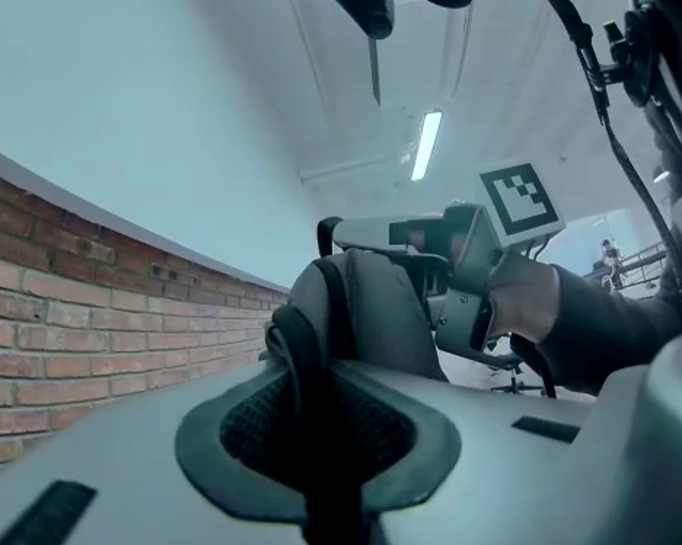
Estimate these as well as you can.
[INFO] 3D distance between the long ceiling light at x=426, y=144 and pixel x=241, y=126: 193.7 cm
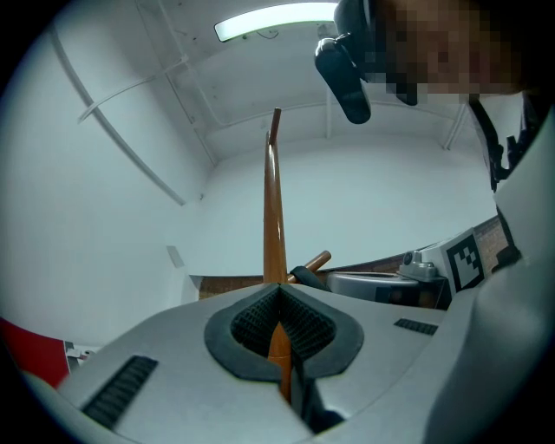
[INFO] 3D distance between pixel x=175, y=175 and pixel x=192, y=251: 85.3 cm
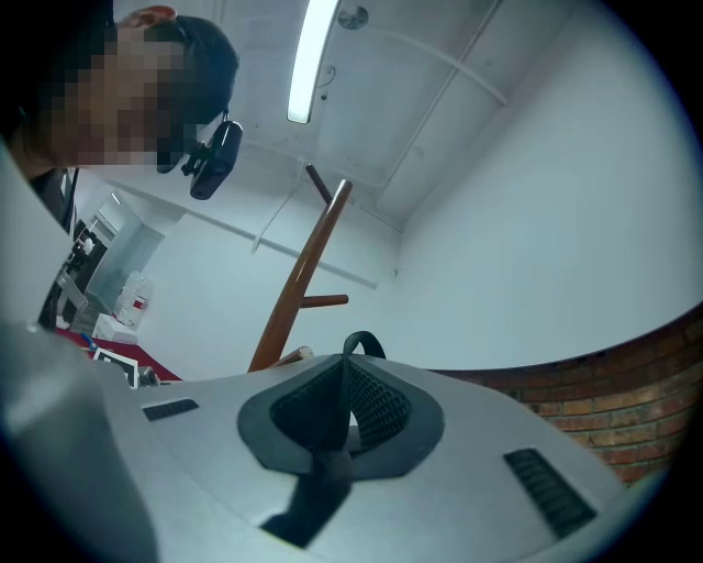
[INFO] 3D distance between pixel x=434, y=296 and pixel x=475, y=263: 35.3 cm
